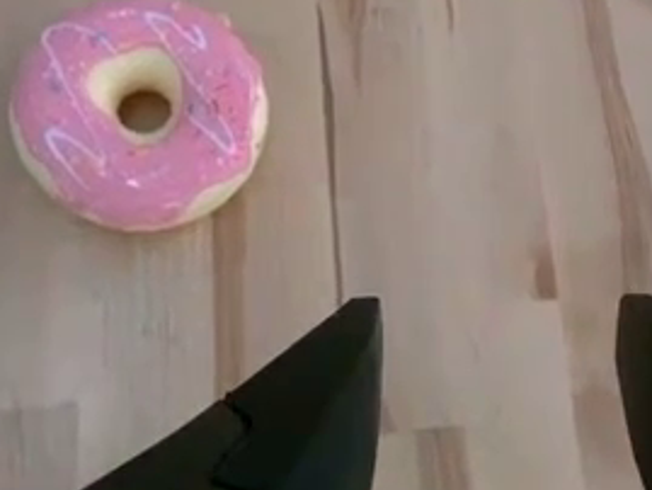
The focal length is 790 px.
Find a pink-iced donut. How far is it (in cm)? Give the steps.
Position in the image: (136, 49)
Edges: (15, 136), (264, 94)
Apparent size = √((264 − 15)² + (136 − 94)²) = 253 px
Actual size ≈ 8.0 cm
Distance from the camera = focal length × actual size ÷ apparent size = 790 × 8.0 ÷ 253 = 25.0 cm
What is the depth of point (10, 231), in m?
0.264
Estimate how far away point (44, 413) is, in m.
0.252
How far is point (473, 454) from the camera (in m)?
0.286
